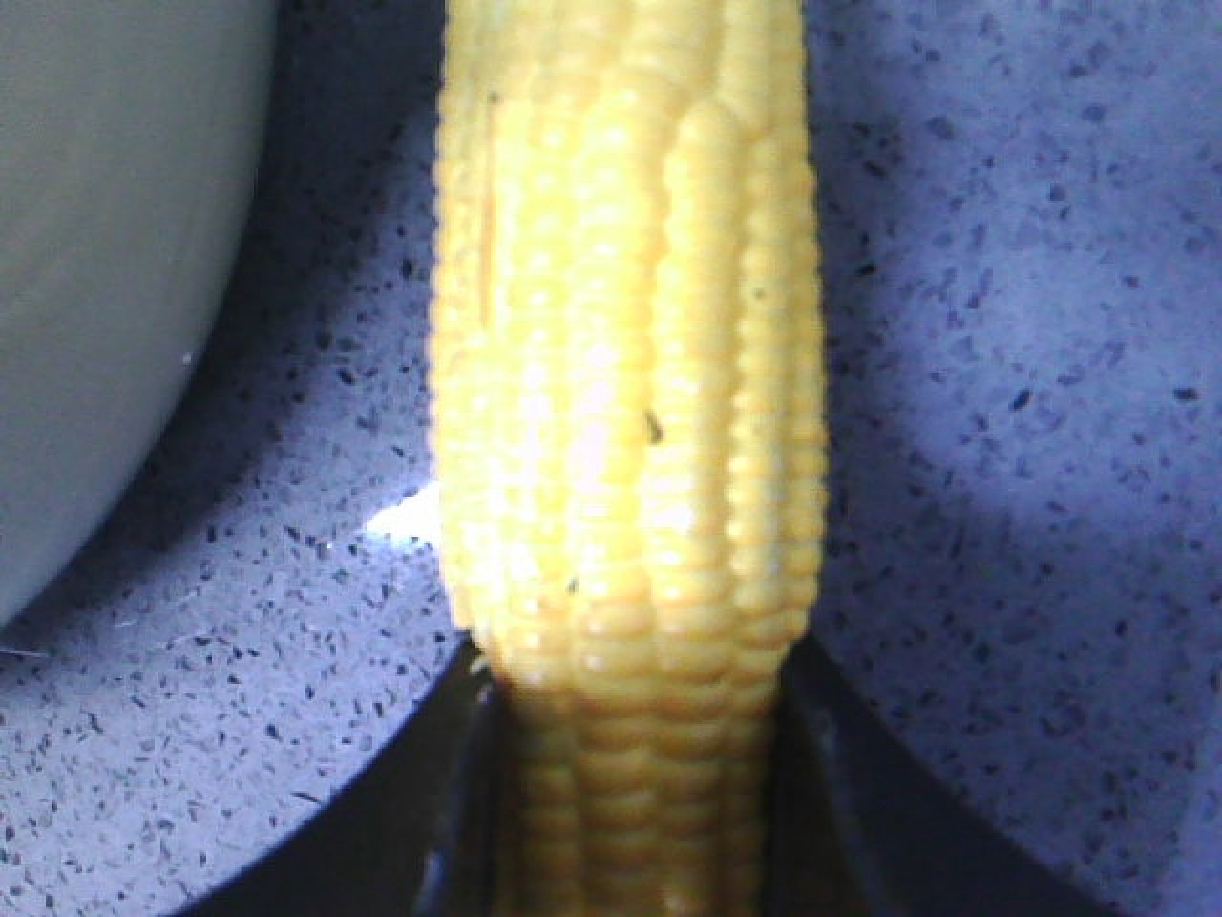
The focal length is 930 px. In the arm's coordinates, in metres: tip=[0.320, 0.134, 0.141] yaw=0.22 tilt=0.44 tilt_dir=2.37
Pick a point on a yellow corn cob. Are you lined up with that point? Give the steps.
Yellow corn cob: pixel (631, 447)
Where the gripper would land: (624, 692)
Error right in the image ≈ 0.009 m
Error up in the image ≈ 0.031 m
Image right, in the arm's axes = (cos(yaw), sin(yaw)) = (cos(0.22), sin(0.22)) = (0.976, 0.218)
Image up, in the arm's axes = (-sin(yaw), cos(yaw)) = (-0.218, 0.976)
Move = error right · image right + error up · image up = 0.009 · (0.976, 0.218) + 0.031 · (-0.218, 0.976) = (0.002, 0.032) m
Target = tip + move = (0.320, 0.134) + (0.002, 0.032) = (0.322, 0.166) m
Length of the move = √(0.002² + 0.032²) = 0.032 m
Lined up (within 0.02 m)? 0.032 ≥ 0.02, so no
